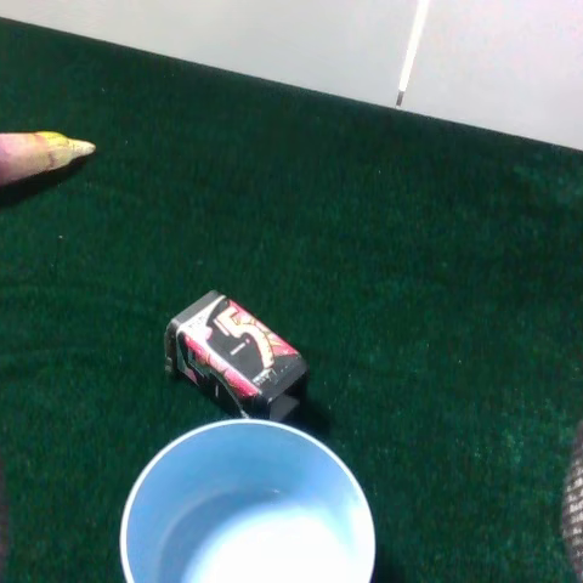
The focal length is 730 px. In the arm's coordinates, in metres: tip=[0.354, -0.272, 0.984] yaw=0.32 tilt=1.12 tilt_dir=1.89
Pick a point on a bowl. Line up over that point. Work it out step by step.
Bowl: at (176, 486)
Where the gripper would land: below the image
Offset right in the image ~ -0.045 m
Offset up in the image ~ 0.113 m
Image right, in the arm's axes = (cos(yaw), sin(yaw)) = (cos(0.32), sin(0.32)) = (0.949, 0.315)
Image up, in the arm's axes = (-sin(yaw), cos(yaw)) = (-0.315, 0.949)
Move = offset right * image right + offset up * image up = -0.045 * (0.949, 0.315) + 0.113 * (-0.315, 0.949) = (-0.078, 0.093) m
New position = tip + move = (0.354, -0.272) + (-0.078, 0.093) = (0.276, -0.179) m
Distance to move = sqrt((-0.078)**2 + 0.093**2) = 0.121 m
Lined up before moving (within 0.02 m)? 0.121 >= 0.02, so no
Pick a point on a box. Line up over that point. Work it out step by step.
Box: at (233, 356)
Where the gripper would land: below the image
Offset right in the image ~ -0.018 m
Offset up in the image ~ 0.194 m
Image right, in the arm's axes = (cos(yaw), sin(yaw)) = (cos(0.32), sin(0.32)) = (0.949, 0.315)
Image up, in the arm's axes = (-sin(yaw), cos(yaw)) = (-0.315, 0.949)
Move = offset right * image right + offset up * image up = -0.018 * (0.949, 0.315) + 0.194 * (-0.315, 0.949) = (-0.078, 0.178) m
New position = tip + move = (0.354, -0.272) + (-0.078, 0.178) = (0.276, -0.094) m
Distance to move = sqrt((-0.078)**2 + 0.178**2) = 0.194 m
Lined up before moving (within 0.02 m)? 0.194 >= 0.02, so no
